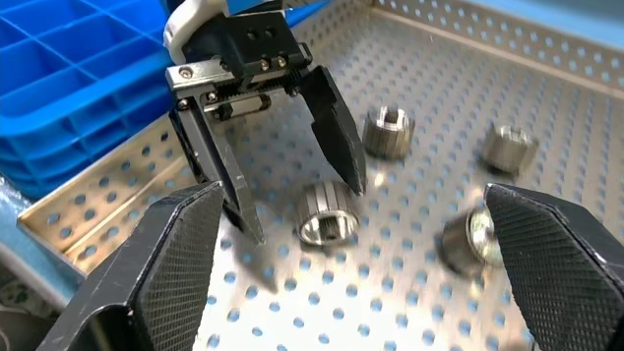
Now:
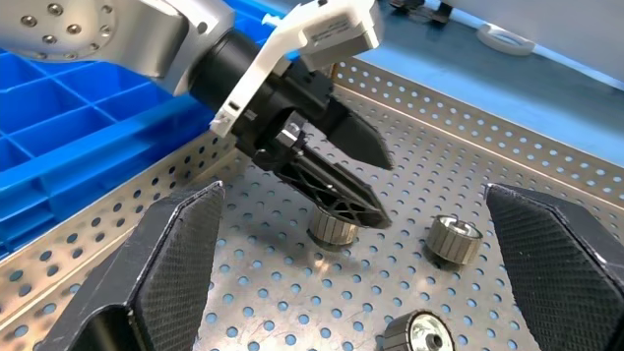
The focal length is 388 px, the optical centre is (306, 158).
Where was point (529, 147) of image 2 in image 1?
[587, 60]
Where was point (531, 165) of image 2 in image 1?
[590, 78]
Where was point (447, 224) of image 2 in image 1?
[502, 133]
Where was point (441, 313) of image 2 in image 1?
hidden
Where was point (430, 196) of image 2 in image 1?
[482, 111]
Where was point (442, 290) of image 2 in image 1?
hidden
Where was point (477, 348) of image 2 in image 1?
hidden
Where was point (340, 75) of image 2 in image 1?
out of view
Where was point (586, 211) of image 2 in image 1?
on the gripper
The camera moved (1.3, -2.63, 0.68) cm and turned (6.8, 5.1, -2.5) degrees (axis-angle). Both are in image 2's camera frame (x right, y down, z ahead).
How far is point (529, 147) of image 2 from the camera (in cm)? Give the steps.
Same point in image 1: (587, 60)
Lens distortion: small
With the camera's turn undone = (587, 60) rotated by (-6.8, -5.1, 2.5) degrees = (535, 122)
Shift in y = 122 − 147 = -25 px
Pixels from centre = 122 − 158 = -36 px
Depth = (focal length × move down − pixels from centre × move ahead) ÷ shift = (388 × (-2.63) − (-36) × 0.68) ÷ (-25) = (-1020.44 − (-24.48)) ÷ (-25) = -995.96 ÷ (-25) = 39.8 cm
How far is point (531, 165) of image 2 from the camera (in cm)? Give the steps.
Same point in image 1: (590, 78)
Lens distortion: small
With the camera's turn undone = (590, 78) rotated by (-6.8, -5.1, 2.5) degrees = (538, 139)
Shift in y = 139 − 165 = -26 px
Pixels from centre = 139 − 158 = -19 px
Depth = (focal length × move down − pixels from centre × move ahead) ÷ shift = (388 × (-2.63) − (-19) × 0.68) ÷ (-26) = (-1020.44 − (-12.92)) ÷ (-26) = -1007.52 ÷ (-26) = 38.8 cm
